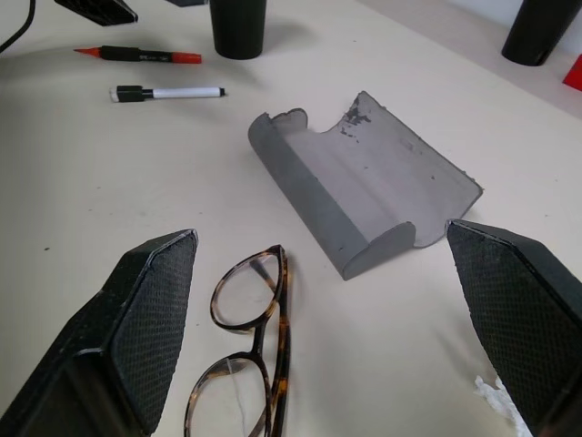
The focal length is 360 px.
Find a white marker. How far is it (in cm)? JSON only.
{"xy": [167, 94], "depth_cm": 36.0}
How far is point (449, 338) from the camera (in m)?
0.211
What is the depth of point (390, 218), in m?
0.270
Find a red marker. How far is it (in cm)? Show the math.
Position in the image: (141, 55)
Opposite edges: (74, 50), (201, 59)
Span in pixels = sqrt((201 - 74)^2 + (59 - 50)^2) = 127 px
Physical span: about 14.9 cm
Distance = focal length * physical span / span in pixels = 360 * 14.9 / 127 = 42.2 cm
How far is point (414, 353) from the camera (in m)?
0.203
